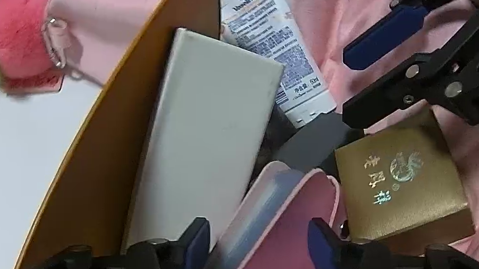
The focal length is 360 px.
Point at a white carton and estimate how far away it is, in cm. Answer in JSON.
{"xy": [207, 129], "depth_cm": 17.5}
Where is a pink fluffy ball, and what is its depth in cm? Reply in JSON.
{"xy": [13, 38], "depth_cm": 21.5}
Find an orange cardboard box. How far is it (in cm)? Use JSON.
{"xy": [126, 91], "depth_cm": 14.3}
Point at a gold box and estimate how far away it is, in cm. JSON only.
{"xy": [399, 186], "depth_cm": 16.3}
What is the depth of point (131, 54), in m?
0.138
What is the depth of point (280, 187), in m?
0.154
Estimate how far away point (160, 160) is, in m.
0.168
